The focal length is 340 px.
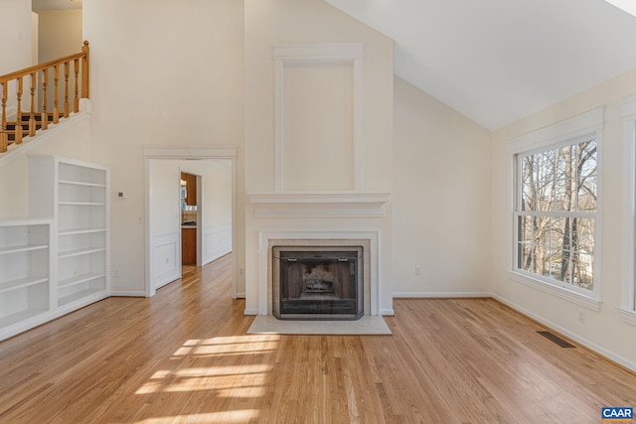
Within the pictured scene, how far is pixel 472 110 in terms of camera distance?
15.1 feet

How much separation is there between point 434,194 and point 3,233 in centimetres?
525

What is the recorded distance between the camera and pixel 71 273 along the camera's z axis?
462 cm

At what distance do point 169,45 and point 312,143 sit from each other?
279cm

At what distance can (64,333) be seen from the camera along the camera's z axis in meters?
3.49

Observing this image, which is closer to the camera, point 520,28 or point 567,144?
point 520,28

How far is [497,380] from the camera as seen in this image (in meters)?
2.53

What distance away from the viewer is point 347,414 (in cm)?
211

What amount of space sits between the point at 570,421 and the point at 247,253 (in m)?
3.22

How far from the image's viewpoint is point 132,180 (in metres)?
5.01

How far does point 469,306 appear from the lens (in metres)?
4.48

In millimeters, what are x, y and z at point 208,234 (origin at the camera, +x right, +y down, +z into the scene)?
(-2572, 535, 7895)

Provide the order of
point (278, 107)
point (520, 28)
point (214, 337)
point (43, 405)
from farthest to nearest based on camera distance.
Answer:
point (278, 107)
point (214, 337)
point (520, 28)
point (43, 405)

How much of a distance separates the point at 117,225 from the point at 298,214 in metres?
2.92

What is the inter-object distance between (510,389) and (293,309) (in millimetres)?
2265

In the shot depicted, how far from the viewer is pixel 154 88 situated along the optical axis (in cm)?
497

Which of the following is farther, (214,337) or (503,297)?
(503,297)

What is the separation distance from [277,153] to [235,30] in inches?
88.4

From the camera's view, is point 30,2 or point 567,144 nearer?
point 567,144

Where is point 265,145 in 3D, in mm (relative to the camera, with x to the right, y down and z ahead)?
(-629, -802, 4062)

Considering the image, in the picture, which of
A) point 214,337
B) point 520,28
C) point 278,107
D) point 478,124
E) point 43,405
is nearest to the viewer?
point 43,405

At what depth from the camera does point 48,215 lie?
393 cm

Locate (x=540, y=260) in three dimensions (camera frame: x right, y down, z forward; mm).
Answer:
(2643, 579, 4012)
